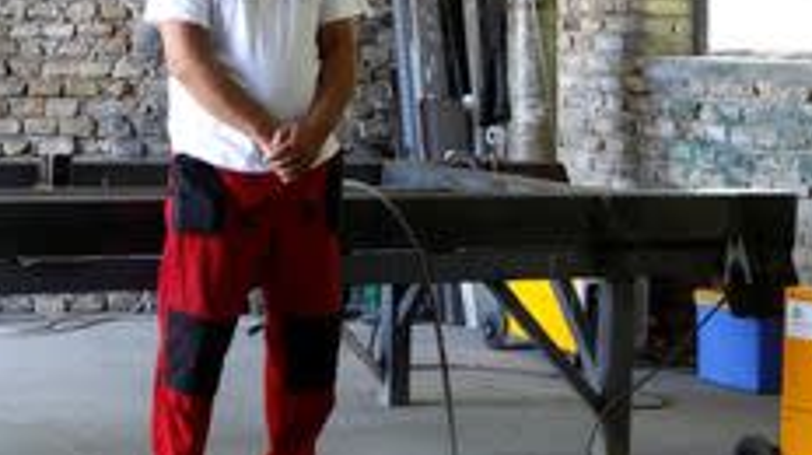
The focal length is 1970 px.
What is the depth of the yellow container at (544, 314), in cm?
826.6
